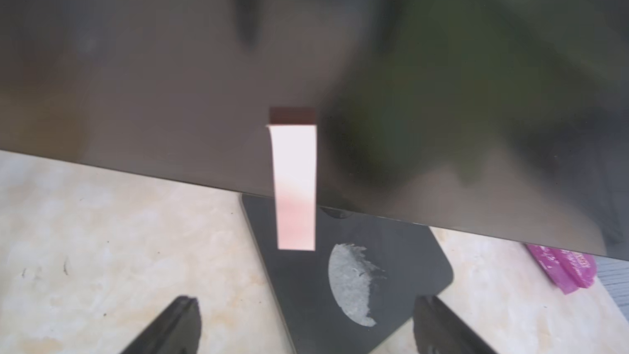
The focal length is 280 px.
Give the along-axis distance from the fingertip plane to the peach sticky note near (293, 156). Measure in cm.
3.9
In the wrist view, how should the gripper be shifted to sit in line with the peach sticky note near (293, 156), in cm?
left: 0.1; up: 2.9
